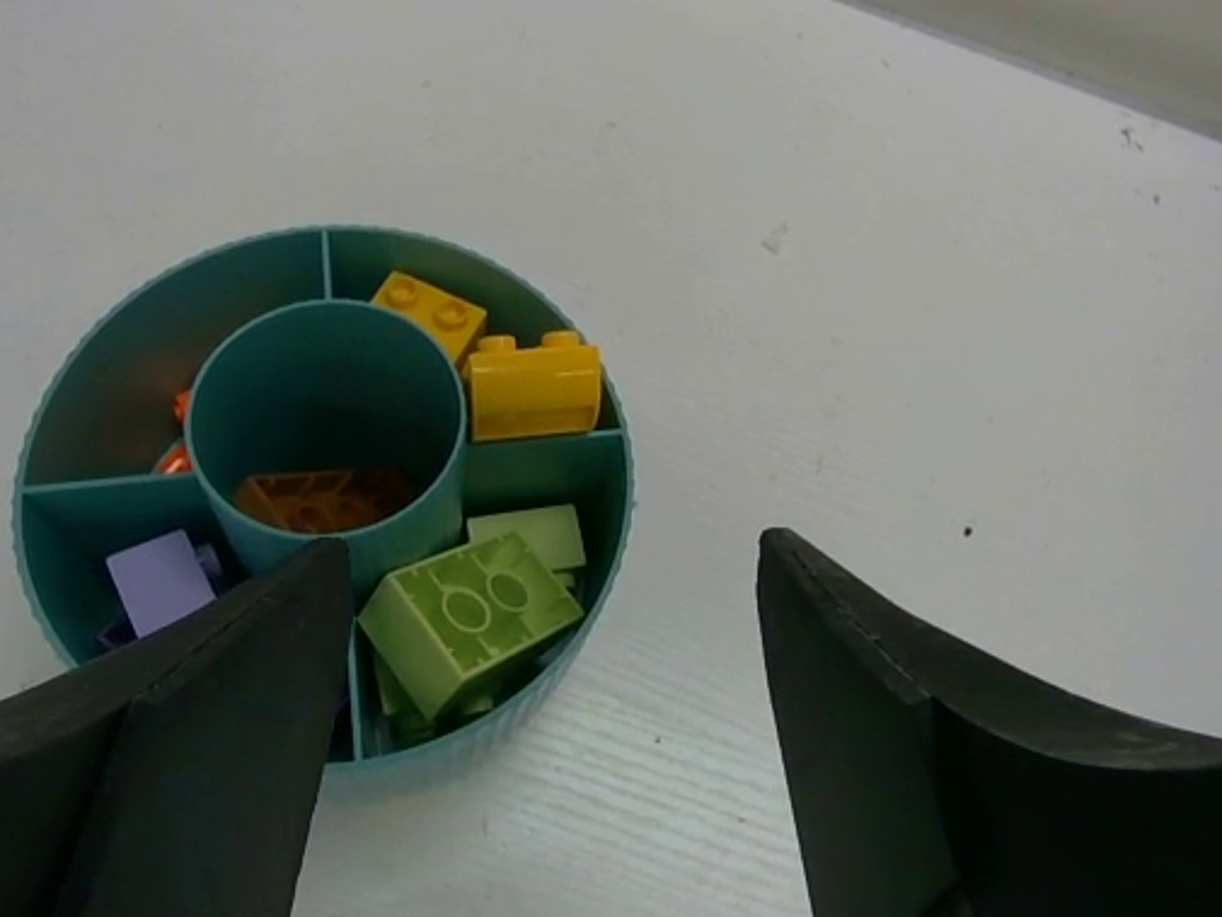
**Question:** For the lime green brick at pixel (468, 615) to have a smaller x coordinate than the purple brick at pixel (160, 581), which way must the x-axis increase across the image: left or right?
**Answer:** left

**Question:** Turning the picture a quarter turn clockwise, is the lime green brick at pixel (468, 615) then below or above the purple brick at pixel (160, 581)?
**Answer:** below

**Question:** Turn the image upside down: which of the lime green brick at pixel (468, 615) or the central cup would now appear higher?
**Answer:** the lime green brick

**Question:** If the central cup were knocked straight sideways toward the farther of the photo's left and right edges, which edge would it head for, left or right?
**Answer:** right

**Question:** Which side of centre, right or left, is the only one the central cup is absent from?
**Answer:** right

